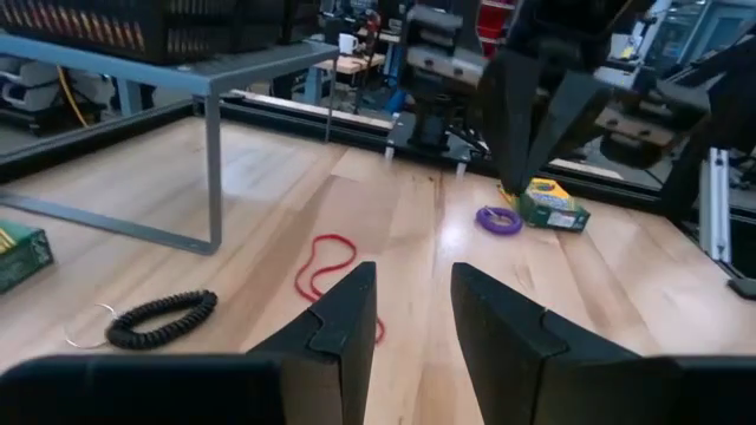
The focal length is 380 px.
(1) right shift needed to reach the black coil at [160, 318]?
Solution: no
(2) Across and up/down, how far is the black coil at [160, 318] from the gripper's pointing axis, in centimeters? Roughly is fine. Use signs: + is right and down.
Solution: [-15, 8]
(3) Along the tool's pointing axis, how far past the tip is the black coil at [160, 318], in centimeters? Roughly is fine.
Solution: 10
